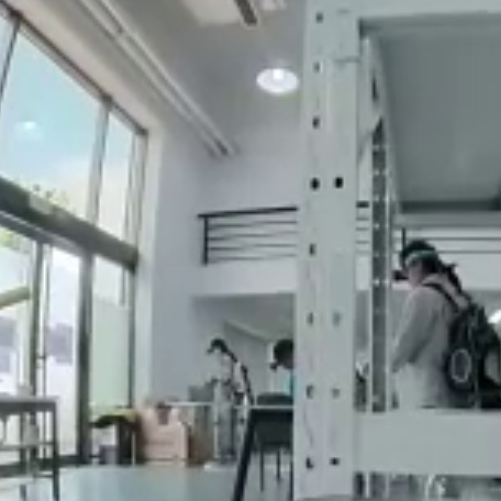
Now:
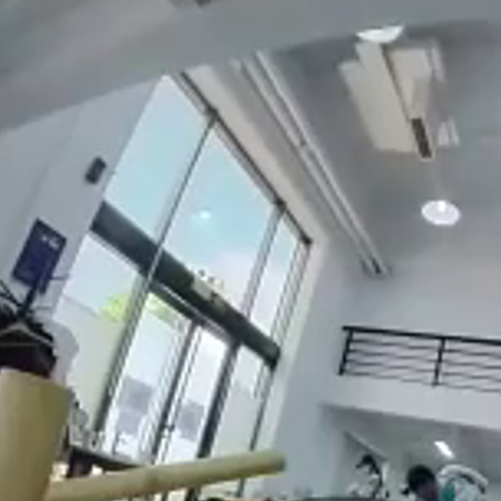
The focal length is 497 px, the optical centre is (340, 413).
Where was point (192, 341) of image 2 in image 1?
[43, 262]
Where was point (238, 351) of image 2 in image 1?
[94, 262]
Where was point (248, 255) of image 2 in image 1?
[83, 159]
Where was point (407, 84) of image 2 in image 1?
out of view
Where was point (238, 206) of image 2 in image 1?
[63, 108]
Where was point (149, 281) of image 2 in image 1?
out of view
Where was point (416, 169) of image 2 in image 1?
[245, 39]
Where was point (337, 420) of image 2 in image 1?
[212, 311]
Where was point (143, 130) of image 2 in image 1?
out of view
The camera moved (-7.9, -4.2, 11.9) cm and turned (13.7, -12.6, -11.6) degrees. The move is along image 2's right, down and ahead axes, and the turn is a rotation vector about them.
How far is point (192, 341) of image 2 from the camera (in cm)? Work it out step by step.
Match in image 1: (43, 262)
Lens distortion: too large to triangulate
Depth by eye ≈ 507.4 cm
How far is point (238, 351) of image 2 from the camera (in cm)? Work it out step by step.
Match in image 1: (94, 262)
Lens distortion: too large to triangulate
Depth by eye ≈ 586.4 cm
